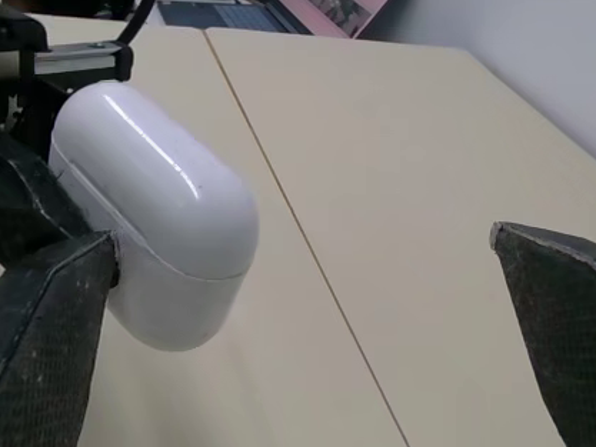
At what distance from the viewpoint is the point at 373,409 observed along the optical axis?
31.8 centimetres

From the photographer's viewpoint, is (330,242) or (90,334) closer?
(90,334)

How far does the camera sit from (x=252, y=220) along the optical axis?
0.100 metres

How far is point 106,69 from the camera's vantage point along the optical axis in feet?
0.544

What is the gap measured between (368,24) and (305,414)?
75.2 centimetres

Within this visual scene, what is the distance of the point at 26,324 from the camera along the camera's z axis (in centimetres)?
6.4

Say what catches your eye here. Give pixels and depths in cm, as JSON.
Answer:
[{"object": "case", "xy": [159, 210], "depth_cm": 9.3}]

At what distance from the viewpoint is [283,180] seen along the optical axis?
458 millimetres

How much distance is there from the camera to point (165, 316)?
4.03 inches

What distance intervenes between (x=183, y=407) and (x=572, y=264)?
0.801ft

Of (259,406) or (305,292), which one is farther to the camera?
(305,292)

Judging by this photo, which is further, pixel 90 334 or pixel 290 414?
pixel 290 414

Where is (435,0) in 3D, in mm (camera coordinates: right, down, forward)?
(224, -366, 883)

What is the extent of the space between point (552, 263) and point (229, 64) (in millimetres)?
555

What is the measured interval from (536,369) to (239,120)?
17.68 inches

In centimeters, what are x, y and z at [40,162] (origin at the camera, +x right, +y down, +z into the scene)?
(-5.3, -1.3, 10.7)

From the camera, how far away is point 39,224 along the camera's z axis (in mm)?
97

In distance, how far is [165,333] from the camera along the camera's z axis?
0.105 meters
